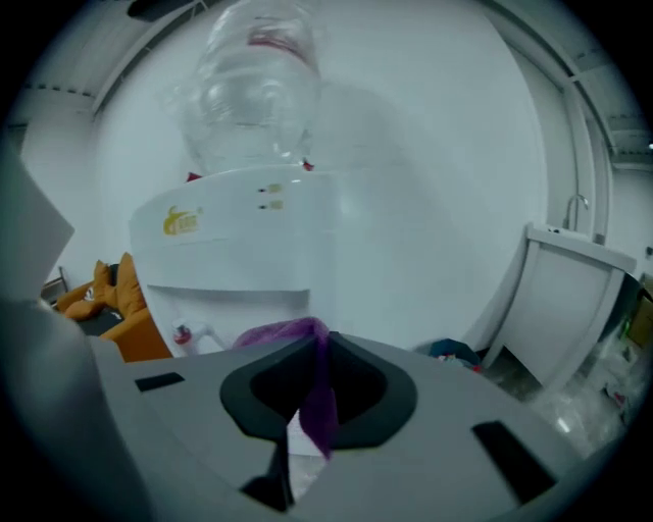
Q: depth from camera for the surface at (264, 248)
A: Roughly 4.7 inches.
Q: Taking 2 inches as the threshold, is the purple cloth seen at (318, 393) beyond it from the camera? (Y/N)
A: Y.
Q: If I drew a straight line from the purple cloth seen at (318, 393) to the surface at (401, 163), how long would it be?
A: Roughly 22.2 inches.
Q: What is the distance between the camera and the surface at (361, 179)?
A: Roughly 17.1 inches.
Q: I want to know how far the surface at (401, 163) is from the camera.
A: Roughly 16.2 inches.
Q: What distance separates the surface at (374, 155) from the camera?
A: Roughly 16.3 inches.
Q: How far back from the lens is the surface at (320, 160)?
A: Roughly 16.9 inches.
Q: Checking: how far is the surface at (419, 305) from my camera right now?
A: Roughly 18.6 inches.
